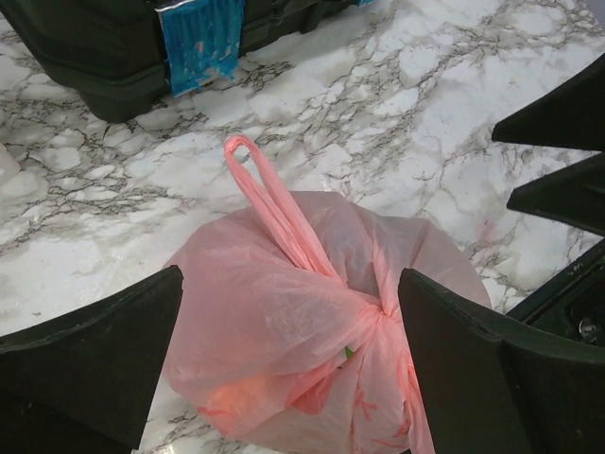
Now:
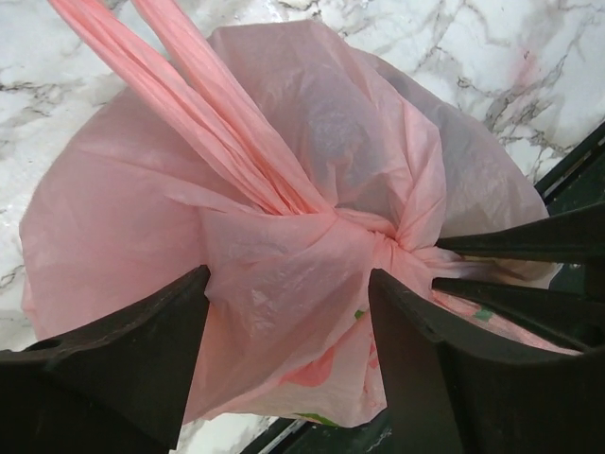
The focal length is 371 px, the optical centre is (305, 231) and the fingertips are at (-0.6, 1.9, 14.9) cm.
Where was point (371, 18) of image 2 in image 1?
[380, 188]
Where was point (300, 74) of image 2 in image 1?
[329, 209]
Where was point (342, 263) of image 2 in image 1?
[342, 305]
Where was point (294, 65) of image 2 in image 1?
[326, 206]
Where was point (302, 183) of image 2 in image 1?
[324, 259]
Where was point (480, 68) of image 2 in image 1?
[454, 226]
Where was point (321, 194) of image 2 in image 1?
[335, 269]
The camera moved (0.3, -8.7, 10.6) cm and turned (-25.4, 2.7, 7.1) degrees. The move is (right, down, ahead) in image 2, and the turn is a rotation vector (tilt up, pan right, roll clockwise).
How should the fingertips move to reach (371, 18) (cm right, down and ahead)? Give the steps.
In image 1: (380, 188)
Lens distortion: small
Corrected for the turn = (380, 188) rotated by (25.4, -2.7, -7.1) degrees = (355, -9)
Shift in y = -9 - 18 = -27 px
Pixels from centre = -9 - 231 = -240 px
Depth = (focal length * move down - pixels from centre * move ahead) / shift = (371 * (-8.7) - (-240) * 10.6) / (-27) = (-3227.7 - (-2544)) / (-27) = -683.7 / (-27) = 25.3 cm
Right of the camera: about 4.5 cm
Down from the camera: about -14.7 cm
Offset = (right, down, depth) - fingertips = (4.5, -14.7, 25.3) - (-0.6, 1.9, 14.9) = (5.1, -16.6, 10.4) cm
Between the fingers? no
